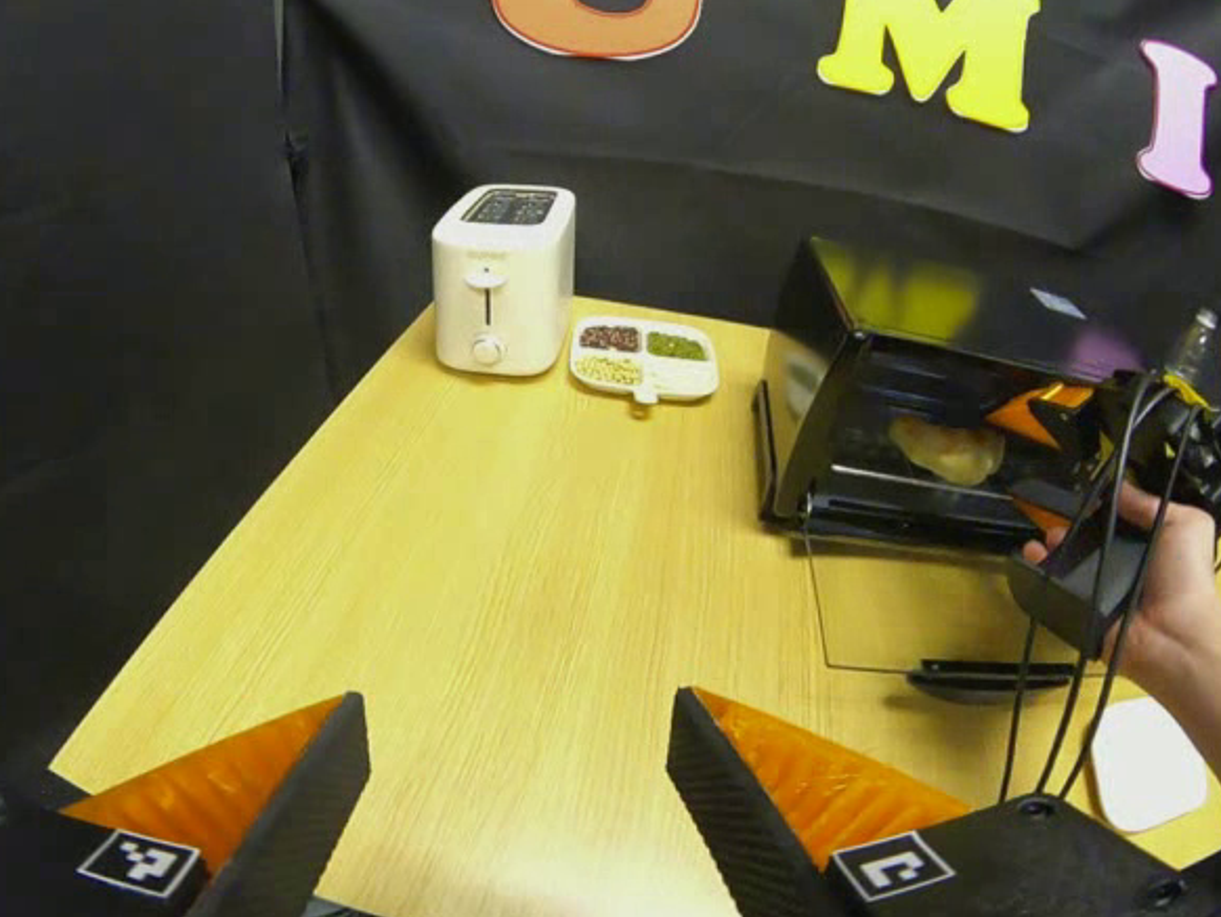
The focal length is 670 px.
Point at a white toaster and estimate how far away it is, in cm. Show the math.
Position in the image: (502, 238)
Edges: (433, 280), (571, 280)
Apparent size = 571 − 433 = 138 px
Actual size ≈ 12.4 cm
Distance from the camera = focal length × actual size ÷ apparent size = 670 × 12.4 ÷ 138 = 60.2 cm
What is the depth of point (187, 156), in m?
0.610
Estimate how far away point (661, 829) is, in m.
0.287
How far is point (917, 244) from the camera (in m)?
0.770
